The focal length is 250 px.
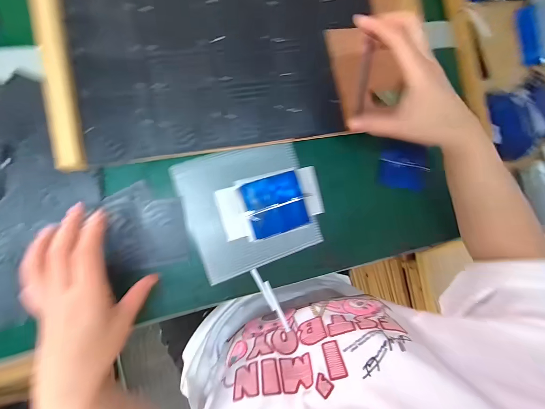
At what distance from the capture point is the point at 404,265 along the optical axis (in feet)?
2.386

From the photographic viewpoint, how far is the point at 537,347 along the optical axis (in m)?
0.219

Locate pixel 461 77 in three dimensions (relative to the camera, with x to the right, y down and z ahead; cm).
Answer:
(29.7, -19.8, 39.7)

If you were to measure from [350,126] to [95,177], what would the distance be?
302 millimetres

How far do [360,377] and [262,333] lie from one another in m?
0.126

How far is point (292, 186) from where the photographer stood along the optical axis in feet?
1.084

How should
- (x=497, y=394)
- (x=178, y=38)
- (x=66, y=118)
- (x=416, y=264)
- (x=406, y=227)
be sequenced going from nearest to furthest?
1. (x=497, y=394)
2. (x=66, y=118)
3. (x=178, y=38)
4. (x=406, y=227)
5. (x=416, y=264)

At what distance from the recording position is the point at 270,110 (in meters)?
0.331

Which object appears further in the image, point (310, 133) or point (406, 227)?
point (406, 227)

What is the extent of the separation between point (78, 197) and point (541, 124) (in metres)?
0.649

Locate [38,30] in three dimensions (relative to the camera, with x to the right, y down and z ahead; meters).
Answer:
(-0.254, -0.189, 0.275)

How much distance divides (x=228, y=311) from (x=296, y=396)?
0.677 ft

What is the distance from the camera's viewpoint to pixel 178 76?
31.0 centimetres

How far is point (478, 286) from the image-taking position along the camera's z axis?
0.312 m

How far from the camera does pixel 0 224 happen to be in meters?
0.277

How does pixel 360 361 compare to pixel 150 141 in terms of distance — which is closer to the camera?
pixel 360 361

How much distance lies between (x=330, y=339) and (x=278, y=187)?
0.187 meters

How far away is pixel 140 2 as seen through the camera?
307mm

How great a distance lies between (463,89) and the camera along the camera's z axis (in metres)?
0.398

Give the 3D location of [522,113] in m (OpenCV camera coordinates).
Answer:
(0.379, -0.139, 0.384)

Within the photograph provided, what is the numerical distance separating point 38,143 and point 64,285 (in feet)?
0.554

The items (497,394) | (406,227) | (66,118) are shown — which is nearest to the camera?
(497,394)
